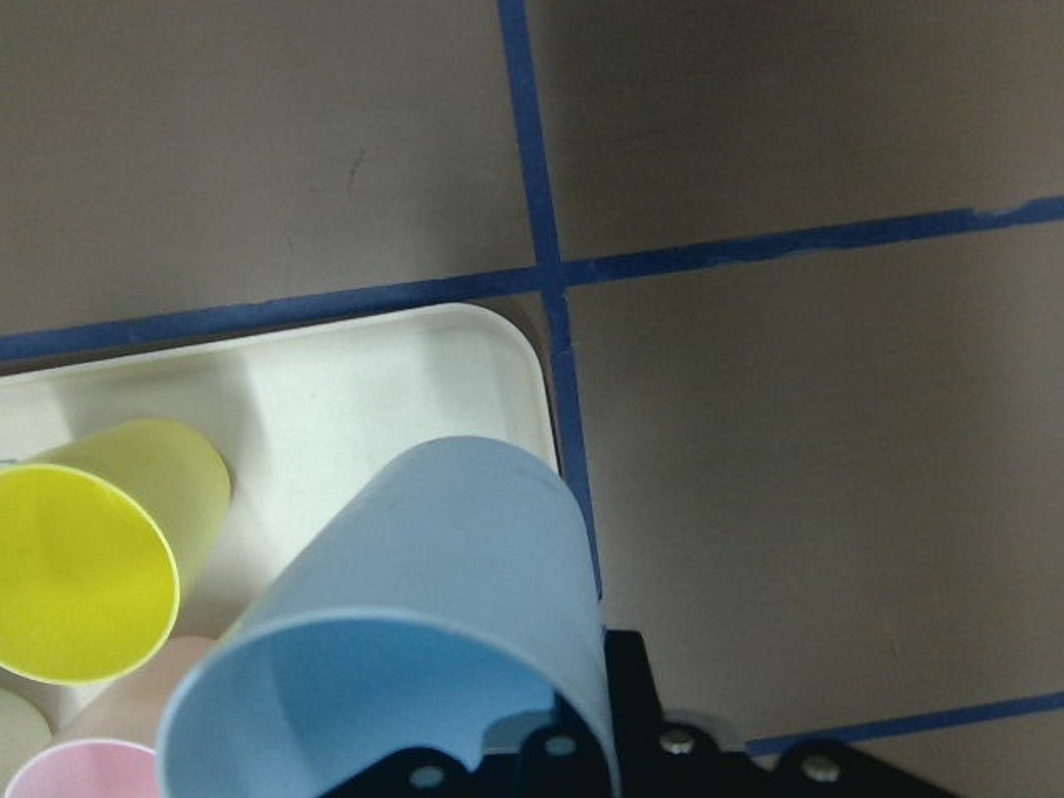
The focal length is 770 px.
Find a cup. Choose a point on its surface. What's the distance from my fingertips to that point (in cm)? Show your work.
Where the fingertips would meet: pixel (596, 678), depth ≈ 16.0 cm
Cup: pixel (112, 516), depth ≈ 30.0 cm
Forward = object depth - fingertip depth = 30.0 - 16.0 = 14.0 cm
Right of the fingertips ≈ -17.8 cm
Down from the fingertips ≈ -1.3 cm
Distance = √(forward² + right² + down²) = √(14.0² + (-17.8)² + (-1.3)²) = 22.7 cm
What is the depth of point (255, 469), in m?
0.322
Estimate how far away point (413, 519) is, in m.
0.153
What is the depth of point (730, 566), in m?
0.350
